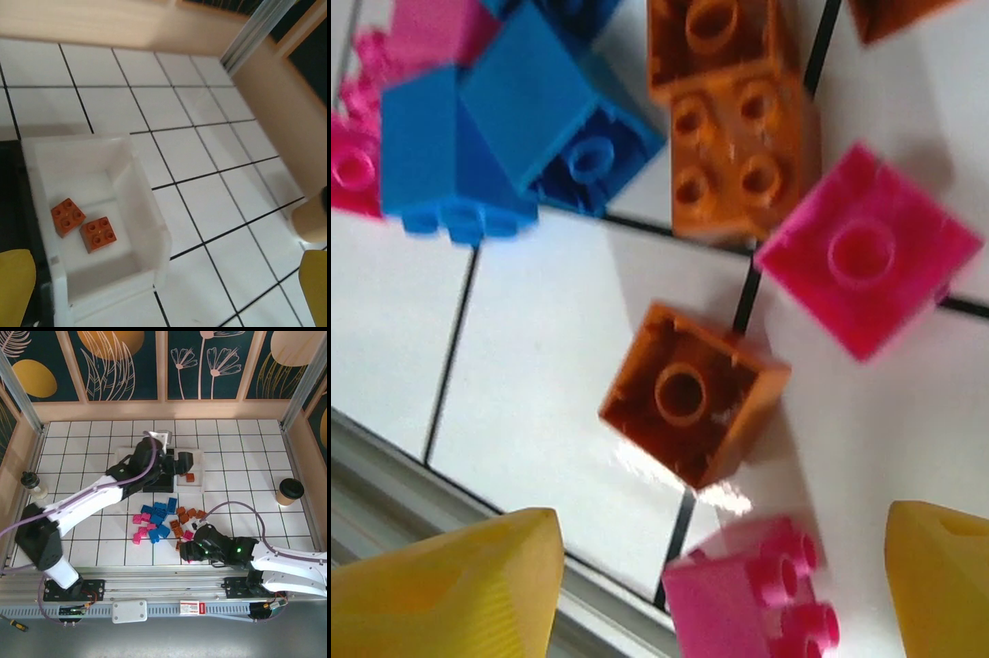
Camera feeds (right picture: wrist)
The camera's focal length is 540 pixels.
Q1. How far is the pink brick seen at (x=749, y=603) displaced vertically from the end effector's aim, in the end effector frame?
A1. 2.4 cm down in the tool frame.

